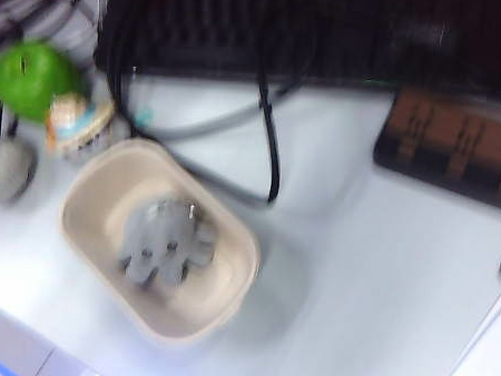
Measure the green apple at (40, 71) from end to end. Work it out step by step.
True span ≈ 7.2 cm
Edge pixels: (3, 102), (62, 54)
Span in the image = √((62 - 3)² + (102 - 54)²) = 76 px
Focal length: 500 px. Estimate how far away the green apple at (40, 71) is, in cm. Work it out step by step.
Depth = focal length · true span / span in the image = 500 · 7.2 / 76 = 47.4 cm
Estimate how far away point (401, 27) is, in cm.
44.7
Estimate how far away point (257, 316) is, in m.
0.434
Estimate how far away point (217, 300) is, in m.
0.442
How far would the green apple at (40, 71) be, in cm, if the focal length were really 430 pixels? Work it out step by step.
Depth = focal length · true span / span in the image = 430 · 7.2 / 76 = 40.7 cm
